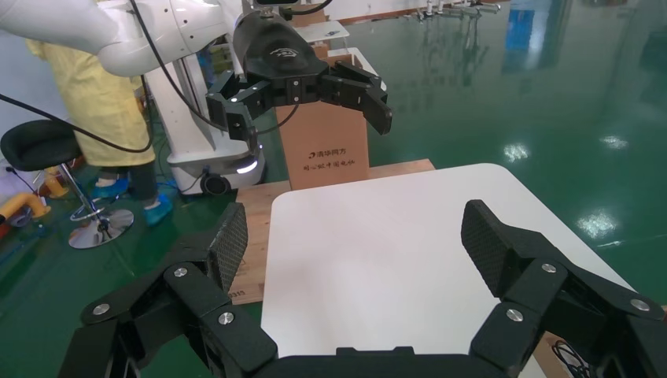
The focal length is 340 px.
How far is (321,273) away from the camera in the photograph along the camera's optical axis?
62.0 cm

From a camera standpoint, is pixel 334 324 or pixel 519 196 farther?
pixel 519 196

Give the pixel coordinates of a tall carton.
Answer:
[322,146]

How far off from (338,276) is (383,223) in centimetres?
17.2

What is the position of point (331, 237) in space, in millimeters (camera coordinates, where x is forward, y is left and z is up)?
(702, 9, -91)

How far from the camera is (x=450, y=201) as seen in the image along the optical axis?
77.8 cm

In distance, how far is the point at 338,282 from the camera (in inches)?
23.62

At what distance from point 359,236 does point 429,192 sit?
228 mm

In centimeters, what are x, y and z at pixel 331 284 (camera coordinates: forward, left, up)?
(59.6, 0.7, -15.9)

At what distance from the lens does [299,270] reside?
0.630 meters

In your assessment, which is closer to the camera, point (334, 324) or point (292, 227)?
point (334, 324)

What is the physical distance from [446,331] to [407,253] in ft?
0.557

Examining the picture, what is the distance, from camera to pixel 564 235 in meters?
0.647

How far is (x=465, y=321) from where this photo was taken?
516 millimetres

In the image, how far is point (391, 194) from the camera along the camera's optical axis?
817 mm

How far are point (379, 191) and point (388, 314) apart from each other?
0.351 metres

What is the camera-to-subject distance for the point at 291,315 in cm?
54.7
